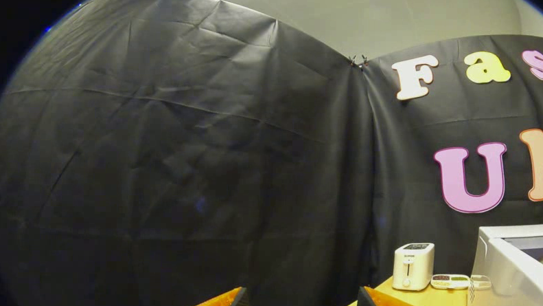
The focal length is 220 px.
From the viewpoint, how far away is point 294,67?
814 mm

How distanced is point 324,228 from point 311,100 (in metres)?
0.523

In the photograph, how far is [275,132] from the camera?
0.648 meters

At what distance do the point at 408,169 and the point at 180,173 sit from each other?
0.875 meters

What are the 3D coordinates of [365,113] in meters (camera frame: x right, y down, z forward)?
(0.464, -0.243, 1.032)

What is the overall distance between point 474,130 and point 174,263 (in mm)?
1096

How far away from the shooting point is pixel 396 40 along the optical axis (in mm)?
1118

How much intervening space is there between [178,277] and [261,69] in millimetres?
712

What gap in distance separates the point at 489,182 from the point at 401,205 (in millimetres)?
418

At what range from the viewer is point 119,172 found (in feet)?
1.215

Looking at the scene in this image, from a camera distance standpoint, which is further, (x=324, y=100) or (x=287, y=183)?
(x=324, y=100)

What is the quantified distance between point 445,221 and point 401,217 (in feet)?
0.677

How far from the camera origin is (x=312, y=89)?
2.731ft

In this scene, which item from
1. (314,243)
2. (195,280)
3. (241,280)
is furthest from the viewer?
(314,243)

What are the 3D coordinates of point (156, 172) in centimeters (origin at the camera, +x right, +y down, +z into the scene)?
(-24.3, 3.4, 42.0)

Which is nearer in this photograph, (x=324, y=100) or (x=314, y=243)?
(x=314, y=243)

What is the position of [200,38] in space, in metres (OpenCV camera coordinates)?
(-0.238, -0.427, 0.597)

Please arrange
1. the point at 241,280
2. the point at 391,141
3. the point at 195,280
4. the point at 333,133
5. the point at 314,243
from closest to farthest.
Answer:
the point at 195,280
the point at 241,280
the point at 314,243
the point at 333,133
the point at 391,141

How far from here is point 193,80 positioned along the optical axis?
541 mm

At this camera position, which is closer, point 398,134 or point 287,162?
point 287,162

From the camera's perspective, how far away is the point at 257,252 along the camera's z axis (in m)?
0.493

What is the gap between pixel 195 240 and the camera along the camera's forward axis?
1.379 feet

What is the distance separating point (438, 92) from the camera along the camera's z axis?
0.773 meters
